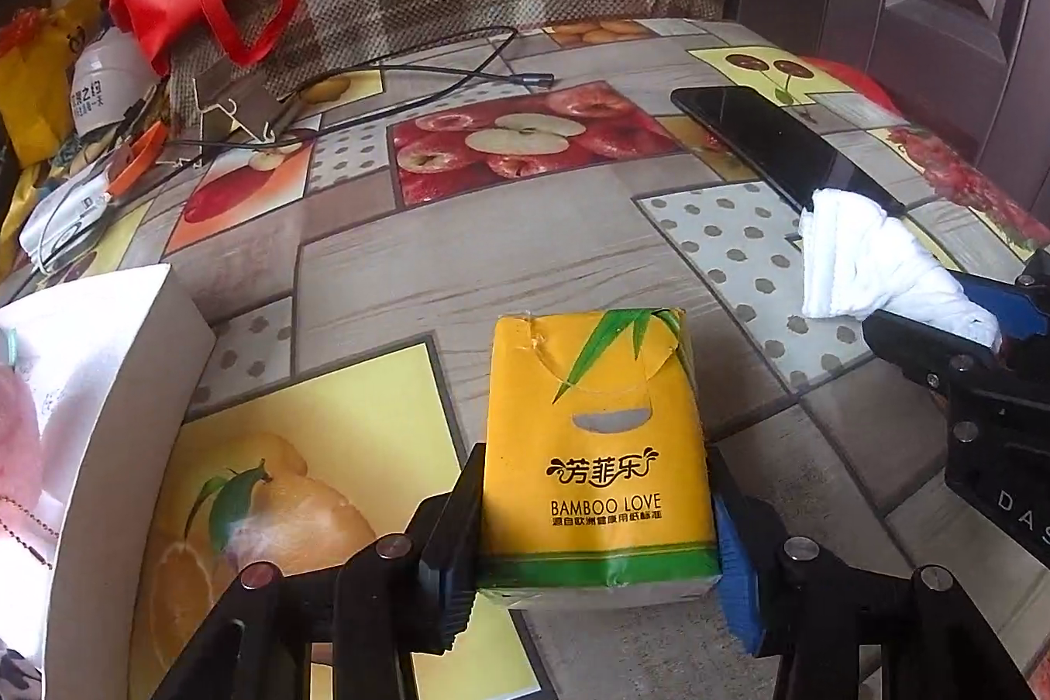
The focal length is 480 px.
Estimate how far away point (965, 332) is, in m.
0.117
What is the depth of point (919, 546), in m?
0.112
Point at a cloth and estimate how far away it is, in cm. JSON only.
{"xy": [872, 264], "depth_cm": 14.5}
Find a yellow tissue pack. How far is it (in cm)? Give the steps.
Location: (597, 458)
Edges: (485, 448), (705, 451)
Apparent size = √((705 − 485)² + (451 − 448)²) = 220 px
Physical size ≈ 4.8 cm
Depth = focal length × physical size ÷ apparent size = 480 × 4.8 ÷ 220 = 10.5 cm
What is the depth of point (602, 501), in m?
0.094
